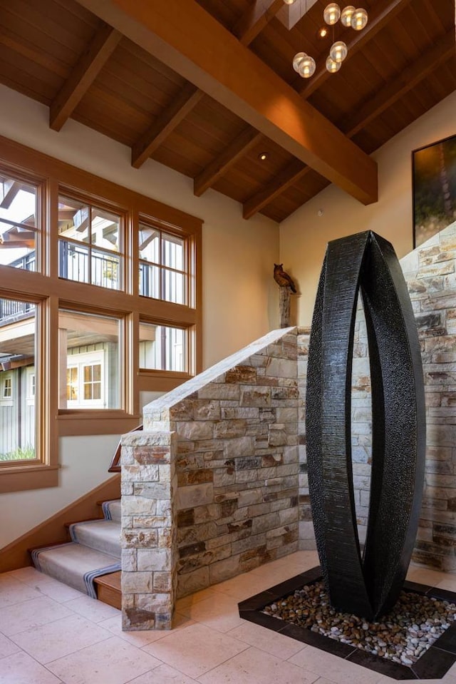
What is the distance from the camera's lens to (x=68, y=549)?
3850 mm

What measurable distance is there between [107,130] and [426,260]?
331 centimetres

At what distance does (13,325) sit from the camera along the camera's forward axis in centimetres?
416

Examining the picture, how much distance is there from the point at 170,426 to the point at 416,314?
7.17 feet

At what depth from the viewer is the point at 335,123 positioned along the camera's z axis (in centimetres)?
577

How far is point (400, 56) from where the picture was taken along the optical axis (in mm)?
5086

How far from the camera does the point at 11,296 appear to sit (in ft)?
13.5

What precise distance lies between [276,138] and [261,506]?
137 inches

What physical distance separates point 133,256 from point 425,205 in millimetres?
3355

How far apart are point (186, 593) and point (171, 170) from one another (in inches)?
173

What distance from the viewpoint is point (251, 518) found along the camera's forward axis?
143 inches

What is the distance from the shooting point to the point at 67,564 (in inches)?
138

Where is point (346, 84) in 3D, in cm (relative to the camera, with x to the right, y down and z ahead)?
(127, -276, 527)

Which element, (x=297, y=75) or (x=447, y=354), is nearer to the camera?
(x=447, y=354)

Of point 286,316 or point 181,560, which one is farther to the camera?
point 286,316

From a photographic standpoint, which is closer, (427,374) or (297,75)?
(427,374)

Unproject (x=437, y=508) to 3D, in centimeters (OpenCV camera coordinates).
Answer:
(159, 126, 372)

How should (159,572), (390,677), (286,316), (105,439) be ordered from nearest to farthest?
(390,677) < (159,572) < (105,439) < (286,316)

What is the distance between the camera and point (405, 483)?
9.05ft

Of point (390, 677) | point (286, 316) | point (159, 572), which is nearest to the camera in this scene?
point (390, 677)

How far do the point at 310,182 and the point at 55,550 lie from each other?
5230mm

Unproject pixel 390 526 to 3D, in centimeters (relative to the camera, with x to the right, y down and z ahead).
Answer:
(92, 105, 280)

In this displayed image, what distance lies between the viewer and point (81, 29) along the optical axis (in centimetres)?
393
